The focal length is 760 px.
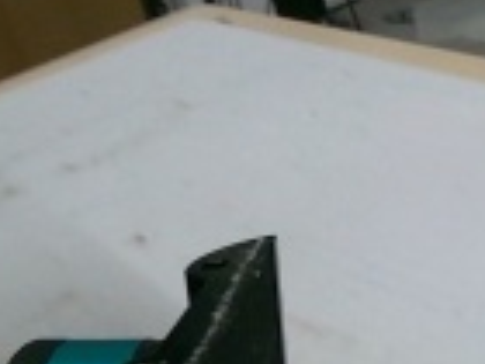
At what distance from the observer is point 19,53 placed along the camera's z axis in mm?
2094

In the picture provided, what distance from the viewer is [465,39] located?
237.5 centimetres

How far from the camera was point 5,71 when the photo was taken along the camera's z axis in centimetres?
209.2

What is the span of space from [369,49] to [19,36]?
1.628 metres

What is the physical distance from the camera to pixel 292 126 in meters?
0.507

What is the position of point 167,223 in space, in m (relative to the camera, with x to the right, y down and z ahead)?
(-0.038, 0.024, 0.435)

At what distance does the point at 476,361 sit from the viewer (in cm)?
28.7

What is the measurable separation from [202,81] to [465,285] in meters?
0.342

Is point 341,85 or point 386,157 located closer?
point 386,157

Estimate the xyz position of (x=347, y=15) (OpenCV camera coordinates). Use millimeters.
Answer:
(393, -606, 2803)

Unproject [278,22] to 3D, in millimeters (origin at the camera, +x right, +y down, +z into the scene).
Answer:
(37, -146, 719)

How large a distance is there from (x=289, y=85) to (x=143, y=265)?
0.731ft

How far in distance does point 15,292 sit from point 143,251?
0.064 metres

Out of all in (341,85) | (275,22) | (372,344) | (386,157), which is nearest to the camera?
(372,344)

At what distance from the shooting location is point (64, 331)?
369 millimetres

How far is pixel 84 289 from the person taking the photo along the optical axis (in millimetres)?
397

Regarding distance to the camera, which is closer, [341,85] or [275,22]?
[341,85]

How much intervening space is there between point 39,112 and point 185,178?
20.0cm

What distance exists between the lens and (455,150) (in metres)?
0.436

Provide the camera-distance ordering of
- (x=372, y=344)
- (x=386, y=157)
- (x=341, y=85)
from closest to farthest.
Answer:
(x=372, y=344)
(x=386, y=157)
(x=341, y=85)

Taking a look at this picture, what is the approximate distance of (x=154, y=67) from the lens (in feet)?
2.201

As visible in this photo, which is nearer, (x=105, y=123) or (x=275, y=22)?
(x=105, y=123)

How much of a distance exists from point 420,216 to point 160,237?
0.139 metres
